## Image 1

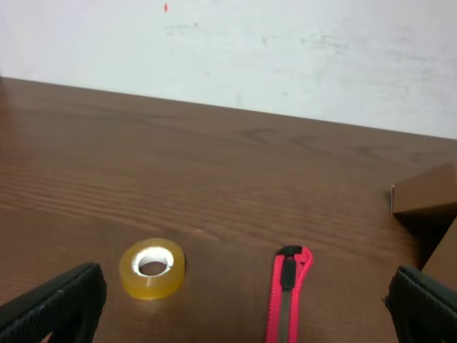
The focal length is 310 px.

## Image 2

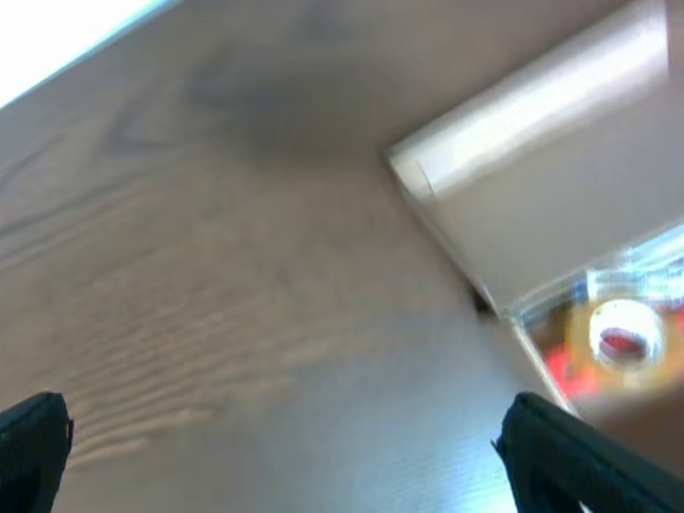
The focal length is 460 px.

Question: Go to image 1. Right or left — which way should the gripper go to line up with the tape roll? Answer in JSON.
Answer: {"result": "left"}

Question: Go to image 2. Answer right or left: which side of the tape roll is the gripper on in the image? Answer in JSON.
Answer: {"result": "left"}

